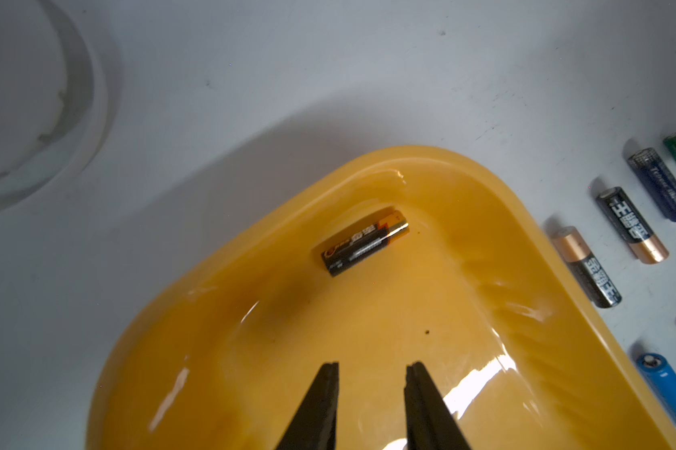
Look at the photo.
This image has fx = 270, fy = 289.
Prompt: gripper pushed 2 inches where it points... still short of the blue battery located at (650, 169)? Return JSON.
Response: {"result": true}

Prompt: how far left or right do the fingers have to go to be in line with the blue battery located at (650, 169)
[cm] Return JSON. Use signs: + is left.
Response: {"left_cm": -17.5}

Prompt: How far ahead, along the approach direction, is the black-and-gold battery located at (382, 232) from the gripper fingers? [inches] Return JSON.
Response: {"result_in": 2.5}

